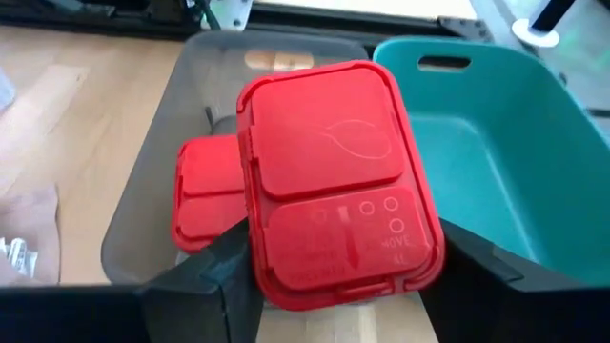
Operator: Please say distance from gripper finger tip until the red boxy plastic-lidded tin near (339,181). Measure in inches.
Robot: roughly 1.4in
